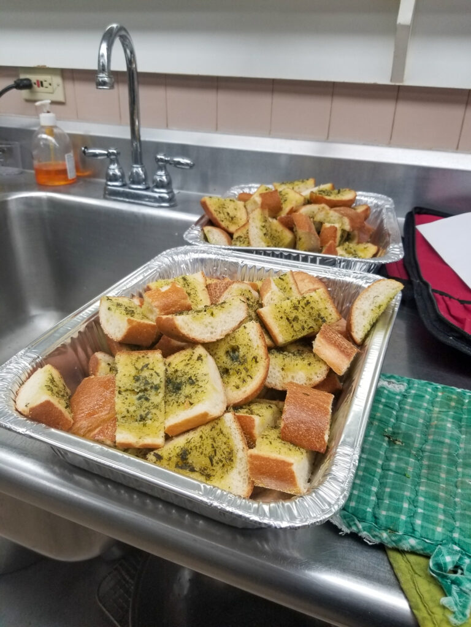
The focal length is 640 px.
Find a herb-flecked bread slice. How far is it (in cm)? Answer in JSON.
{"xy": [210, 455], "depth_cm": 62.8}
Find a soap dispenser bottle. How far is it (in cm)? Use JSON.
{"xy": [51, 150], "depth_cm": 126.6}
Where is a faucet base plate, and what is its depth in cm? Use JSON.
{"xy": [141, 196], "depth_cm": 116.6}
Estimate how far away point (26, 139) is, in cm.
134.2
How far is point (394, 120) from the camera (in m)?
1.12
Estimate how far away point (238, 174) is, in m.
1.21
